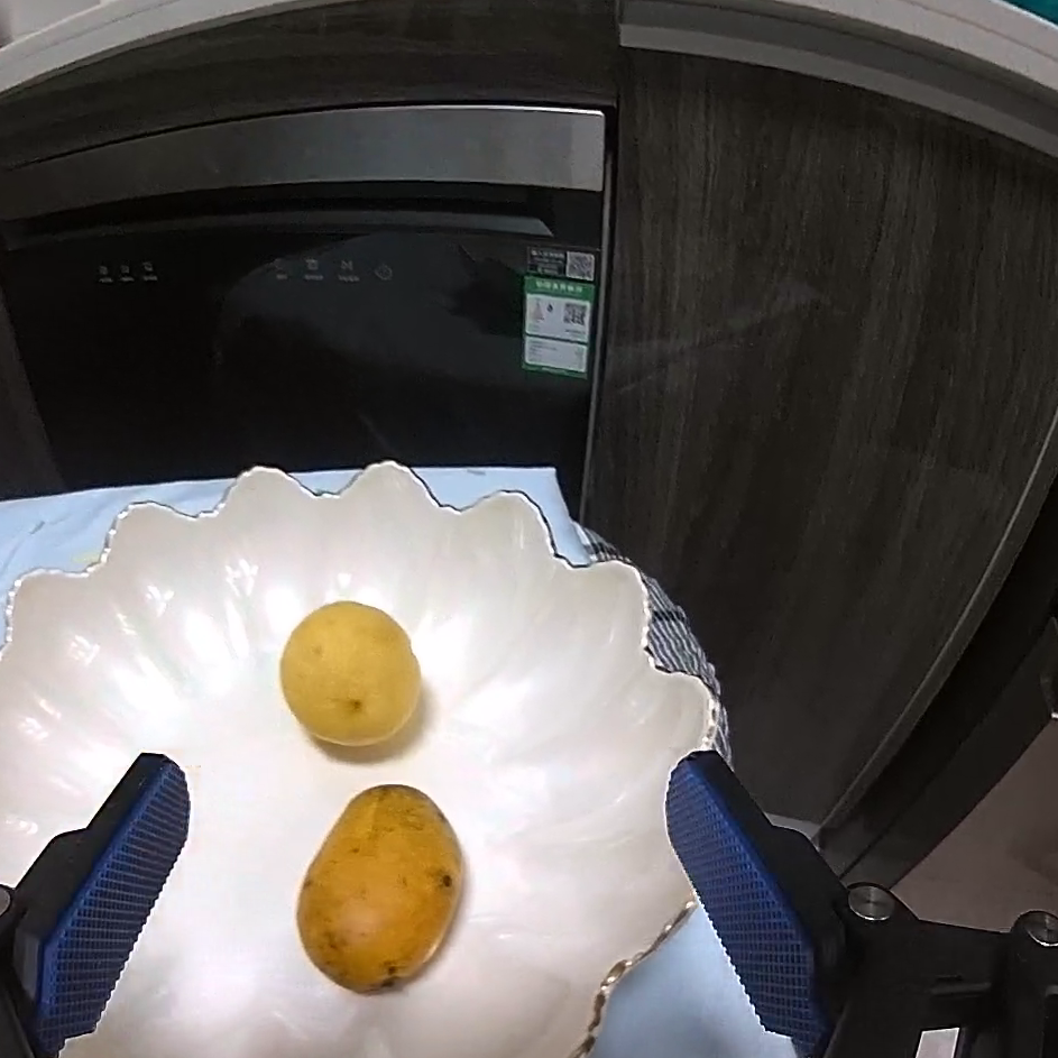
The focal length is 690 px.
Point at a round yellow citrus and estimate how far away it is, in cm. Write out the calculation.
Position in the image: (349, 675)
Edges: (346, 601), (355, 749)
Size in pixels = √((355 − 346)² + (749 − 601)²) = 148 px
Actual size ≈ 5.6 cm
Depth = focal length × actual size ÷ size in pixels = 690 × 5.6 ÷ 148 = 26.1 cm
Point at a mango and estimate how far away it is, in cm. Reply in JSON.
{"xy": [379, 888], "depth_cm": 19.2}
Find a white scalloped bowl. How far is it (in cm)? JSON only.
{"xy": [57, 647], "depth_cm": 27.1}
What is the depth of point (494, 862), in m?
0.23
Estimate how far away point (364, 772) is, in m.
0.27
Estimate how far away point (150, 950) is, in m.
0.20
